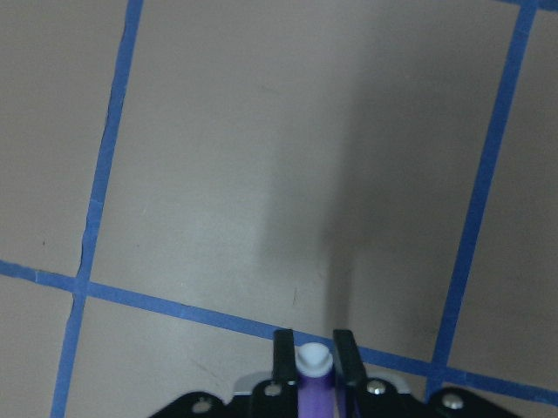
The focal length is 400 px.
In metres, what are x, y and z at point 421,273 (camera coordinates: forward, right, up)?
(0.260, 0.090, -0.040)

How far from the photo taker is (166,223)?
10.55 inches

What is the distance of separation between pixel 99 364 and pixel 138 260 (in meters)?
0.078

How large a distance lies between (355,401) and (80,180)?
9.21 inches

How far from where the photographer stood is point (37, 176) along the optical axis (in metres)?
0.271

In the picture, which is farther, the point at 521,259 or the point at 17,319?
the point at 17,319

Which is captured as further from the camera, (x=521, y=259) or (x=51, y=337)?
(x=51, y=337)

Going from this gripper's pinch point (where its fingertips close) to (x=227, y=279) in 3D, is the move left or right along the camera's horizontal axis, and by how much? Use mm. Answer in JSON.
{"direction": "left", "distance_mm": 48}

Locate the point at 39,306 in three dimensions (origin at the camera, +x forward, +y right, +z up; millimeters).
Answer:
(277, -166, -66)

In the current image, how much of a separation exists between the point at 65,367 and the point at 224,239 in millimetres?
144

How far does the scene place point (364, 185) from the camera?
0.259 metres

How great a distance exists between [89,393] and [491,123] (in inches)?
12.62

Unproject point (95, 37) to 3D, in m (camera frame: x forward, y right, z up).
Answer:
(0.263, -0.121, 0.113)

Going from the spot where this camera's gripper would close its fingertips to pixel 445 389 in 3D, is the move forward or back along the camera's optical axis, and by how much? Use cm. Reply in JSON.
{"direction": "back", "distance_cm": 5.1}

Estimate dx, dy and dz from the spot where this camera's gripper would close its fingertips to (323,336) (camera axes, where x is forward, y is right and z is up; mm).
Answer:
(106, 16, -26)

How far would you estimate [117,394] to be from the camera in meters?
0.278

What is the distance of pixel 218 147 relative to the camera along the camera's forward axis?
263 mm

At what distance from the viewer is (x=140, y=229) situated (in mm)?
269

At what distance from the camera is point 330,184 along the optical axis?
10.23 inches

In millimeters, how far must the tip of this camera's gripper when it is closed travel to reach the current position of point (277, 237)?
112

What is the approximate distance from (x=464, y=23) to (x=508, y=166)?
9.3 cm

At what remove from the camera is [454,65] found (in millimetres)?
251

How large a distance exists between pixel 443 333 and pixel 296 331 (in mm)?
95

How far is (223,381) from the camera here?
0.272 meters
